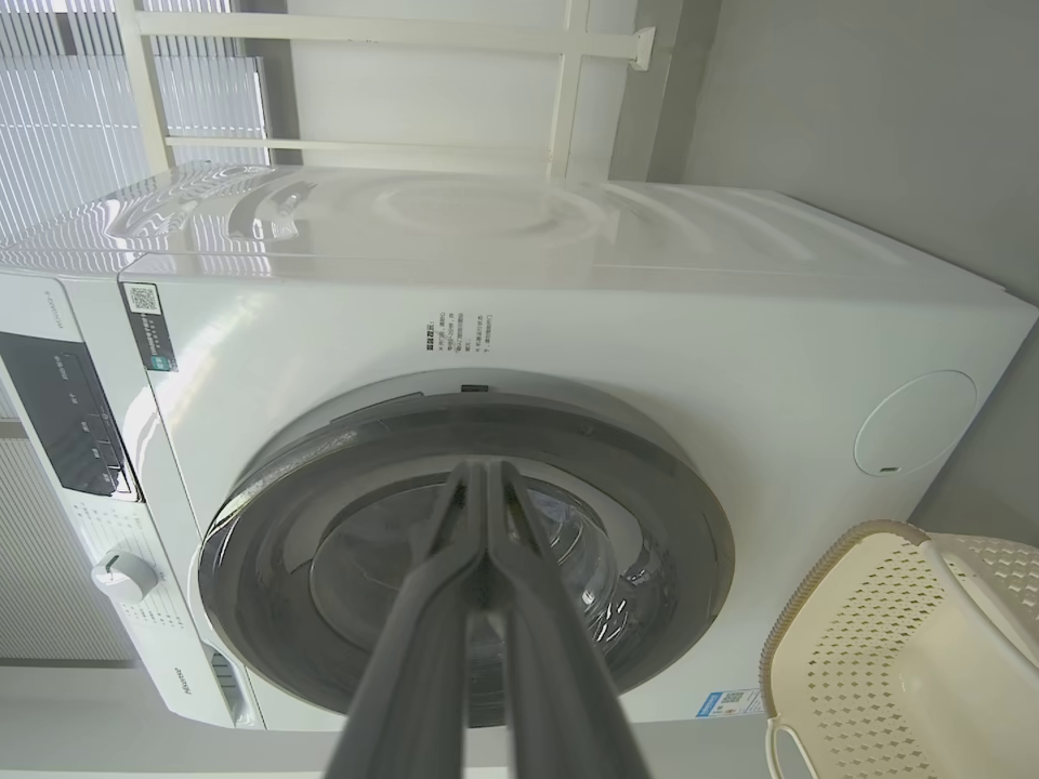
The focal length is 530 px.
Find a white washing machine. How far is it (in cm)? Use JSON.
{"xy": [281, 333], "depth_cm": 35.8}
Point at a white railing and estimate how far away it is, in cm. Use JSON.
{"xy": [570, 41], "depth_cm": 90.2}
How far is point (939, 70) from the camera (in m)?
0.468
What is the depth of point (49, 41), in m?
0.899
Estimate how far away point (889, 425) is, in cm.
42.0
